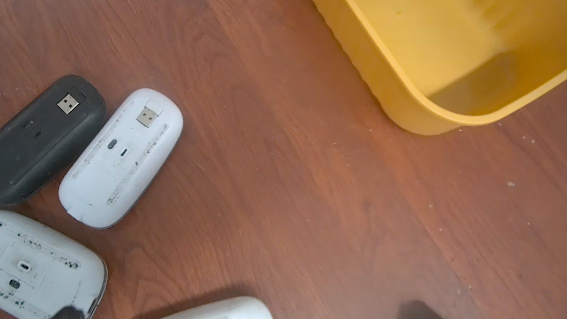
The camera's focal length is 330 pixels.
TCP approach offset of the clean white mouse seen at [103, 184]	14.2 cm
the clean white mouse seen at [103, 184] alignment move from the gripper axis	Left by 10.8 cm / down by 6.3 cm
